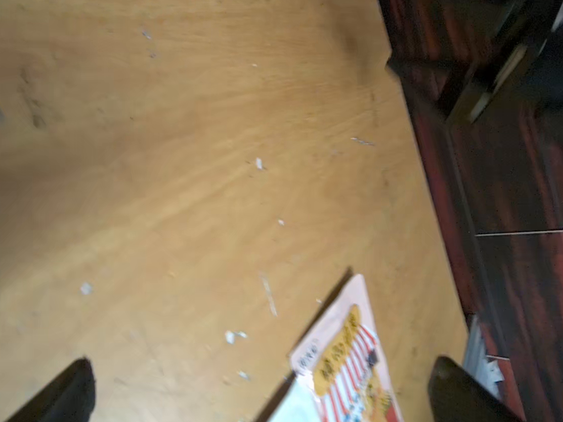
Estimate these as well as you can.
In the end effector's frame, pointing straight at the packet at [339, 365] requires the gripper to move down.
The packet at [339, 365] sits 22 cm from the gripper's fingertips.
